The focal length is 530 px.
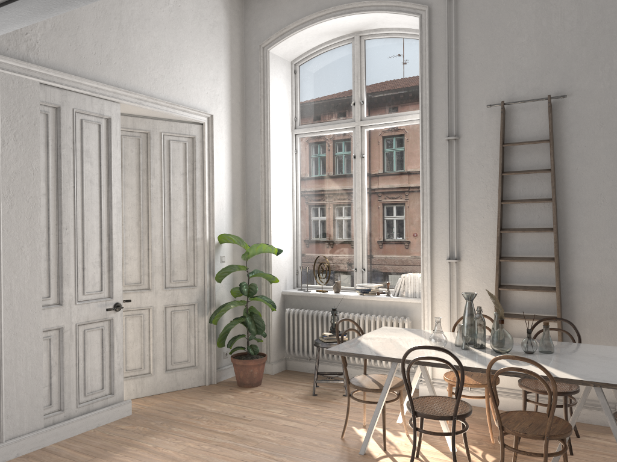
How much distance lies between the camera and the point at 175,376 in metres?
5.54

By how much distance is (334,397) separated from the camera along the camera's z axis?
17.3 ft

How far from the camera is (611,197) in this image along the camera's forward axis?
4407 millimetres

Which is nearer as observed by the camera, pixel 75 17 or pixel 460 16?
pixel 75 17

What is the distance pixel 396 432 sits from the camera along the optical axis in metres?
4.35

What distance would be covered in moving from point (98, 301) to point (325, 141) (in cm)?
317

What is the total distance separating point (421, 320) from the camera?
5249mm

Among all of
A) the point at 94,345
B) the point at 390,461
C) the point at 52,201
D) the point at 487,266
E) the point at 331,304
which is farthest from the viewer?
the point at 331,304

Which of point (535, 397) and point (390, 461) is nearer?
point (390, 461)

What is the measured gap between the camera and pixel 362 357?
147 inches

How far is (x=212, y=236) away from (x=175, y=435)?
85.5 inches

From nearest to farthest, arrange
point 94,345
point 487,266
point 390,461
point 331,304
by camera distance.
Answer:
point 390,461 < point 94,345 < point 487,266 < point 331,304

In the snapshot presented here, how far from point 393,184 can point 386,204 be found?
235mm

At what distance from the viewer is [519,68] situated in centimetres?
477

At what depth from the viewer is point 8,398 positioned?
390 centimetres

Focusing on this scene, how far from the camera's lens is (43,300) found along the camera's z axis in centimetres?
418

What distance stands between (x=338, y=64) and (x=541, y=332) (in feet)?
12.2

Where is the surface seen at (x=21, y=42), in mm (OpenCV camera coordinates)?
(-2151, -1450, 4003)

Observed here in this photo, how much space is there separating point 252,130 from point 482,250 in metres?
2.98

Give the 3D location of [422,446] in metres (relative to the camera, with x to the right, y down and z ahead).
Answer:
(0.86, 1.60, 4.06)

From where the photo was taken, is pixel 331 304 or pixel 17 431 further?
pixel 331 304

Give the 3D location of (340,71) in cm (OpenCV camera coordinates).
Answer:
(38, -193, 625)

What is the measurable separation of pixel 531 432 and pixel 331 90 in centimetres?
441
